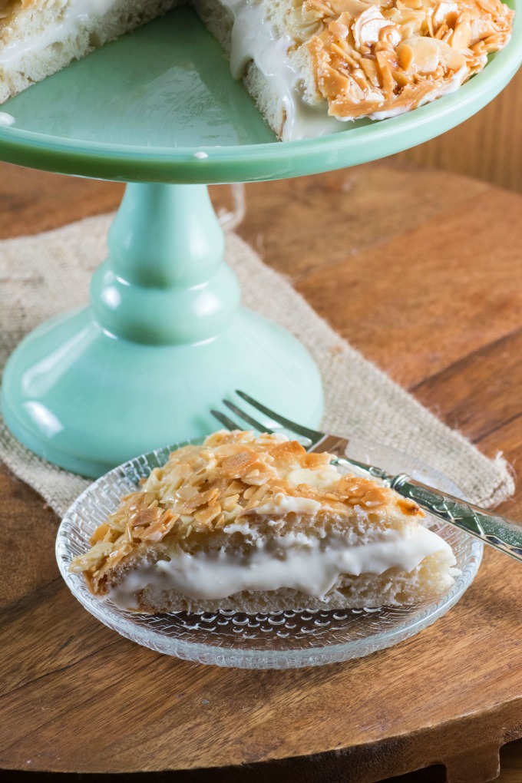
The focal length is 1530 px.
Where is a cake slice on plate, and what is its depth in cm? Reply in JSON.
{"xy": [262, 537], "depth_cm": 57.4}
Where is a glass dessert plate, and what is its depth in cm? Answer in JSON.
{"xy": [263, 629], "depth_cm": 57.7}
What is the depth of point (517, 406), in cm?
73.1
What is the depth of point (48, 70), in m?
0.638
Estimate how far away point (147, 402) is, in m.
0.699
